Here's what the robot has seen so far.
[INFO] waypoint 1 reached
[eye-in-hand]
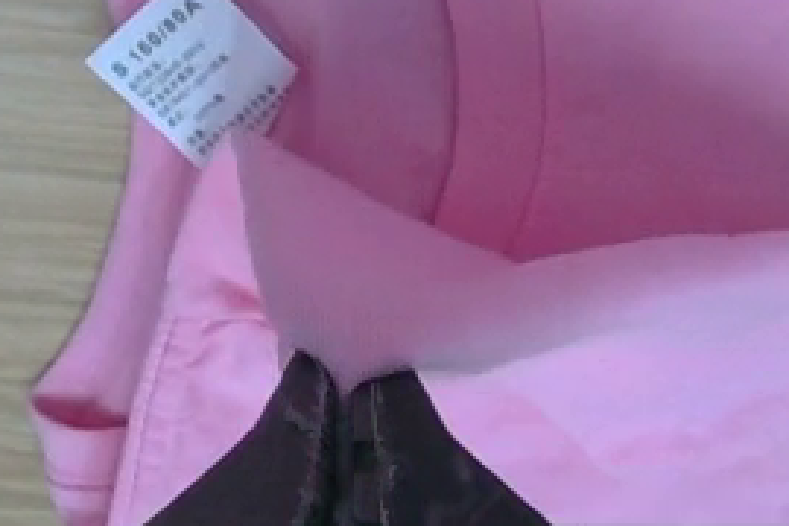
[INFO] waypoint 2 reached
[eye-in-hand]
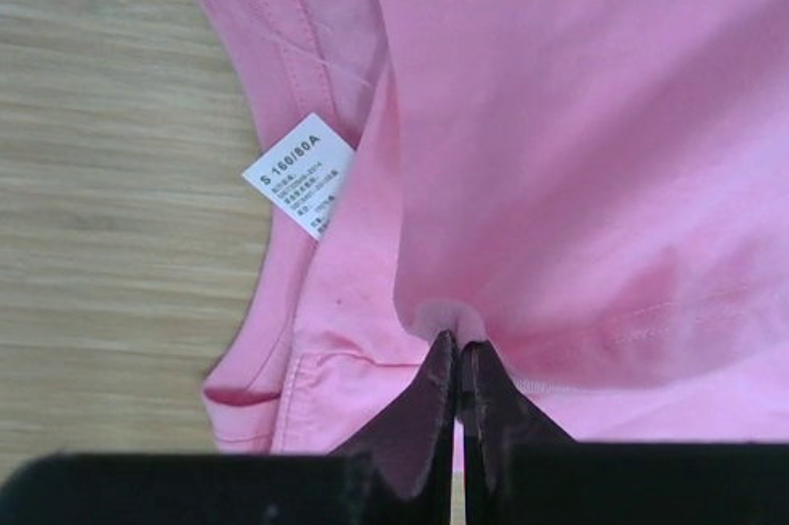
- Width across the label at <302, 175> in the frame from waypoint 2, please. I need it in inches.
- 1.2 inches
